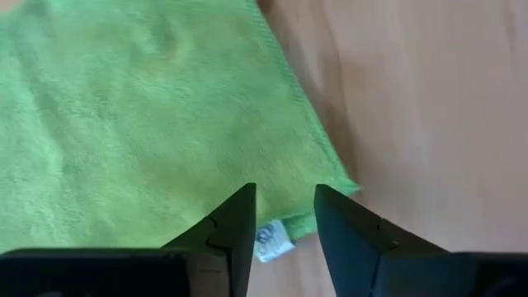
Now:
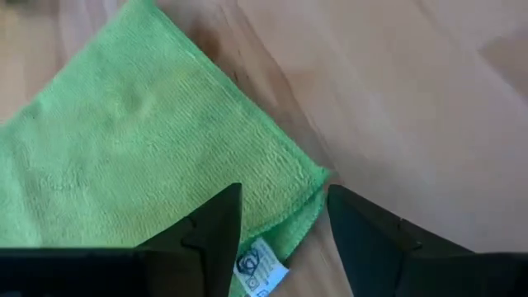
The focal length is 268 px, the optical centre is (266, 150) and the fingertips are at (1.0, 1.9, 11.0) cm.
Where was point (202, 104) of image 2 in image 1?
[246, 70]
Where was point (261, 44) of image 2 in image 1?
[324, 14]
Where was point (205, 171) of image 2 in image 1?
[238, 143]
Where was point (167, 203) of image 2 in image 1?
[195, 163]
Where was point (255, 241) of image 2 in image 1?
[273, 221]
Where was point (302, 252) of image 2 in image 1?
[310, 237]
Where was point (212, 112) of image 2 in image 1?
[255, 83]
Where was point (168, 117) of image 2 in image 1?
[206, 73]
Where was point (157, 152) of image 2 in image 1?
[189, 107]
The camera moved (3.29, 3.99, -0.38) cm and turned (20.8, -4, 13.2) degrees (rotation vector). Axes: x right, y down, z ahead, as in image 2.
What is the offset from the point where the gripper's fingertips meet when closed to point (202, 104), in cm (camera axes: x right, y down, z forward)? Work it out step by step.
In image 1: (246, 70)
Lens distortion: small
With the camera's turn undone = (246, 70) rotated by (-20.8, 4, -13.2) degrees = (259, 173)
Disparity in y = 173 - 104 = 69 px
Pixels from centre = 173 - 150 = 23 px
Depth = (focal length · move down - pixels from centre · move ahead) / disparity = (268 · 3.99 - 23 · (-0.38)) / 69 = (1069.32 - (-8.74)) / 69 = 1078.06 / 69 = 15.6 cm
Right of the camera = (x - centre x) · depth / focal length = (202 - 266) · 15.6 / 268 = -3.7 cm
Down from the camera = (y - centre y) · depth / focal length = (104 - 150) · 15.6 / 268 = -2.7 cm
Offset = (right, down, depth) - fingertips = (-3.7, -2.7, 15.6) - (1.0, 1.9, 11.0) = (-4.7, -4.6, 4.6) cm
Between the fingers? no
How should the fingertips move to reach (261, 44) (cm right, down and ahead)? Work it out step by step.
In image 1: (324, 14)
Lens distortion: small
With the camera's turn undone = (324, 14) rotated by (-20.8, 4, -13.2) degrees = (317, 109)
Disparity in y = 109 - 44 = 65 px
Pixels from centre = 109 - 150 = -41 px
Depth = (focal length · move down - pixels from centre · move ahead) / disparity = (268 · 3.99 - (-41) · (-0.38)) / 65 = (1069.32 - 15.58) / 65 = 1053.74 / 65 = 16.2 cm
Right of the camera = (x - centre x) · depth / focal length = (261 - 266) · 16.2 / 268 = -0.3 cm
Down from the camera = (y - centre y) · depth / focal length = (44 - 150) · 16.2 / 268 = -6.4 cm
Offset = (right, down, depth) - fingertips = (-0.3, -6.4, 16.2) - (1.0, 1.9, 11.0) = (-1.3, -8.3, 5.2) cm
Between the fingers? no
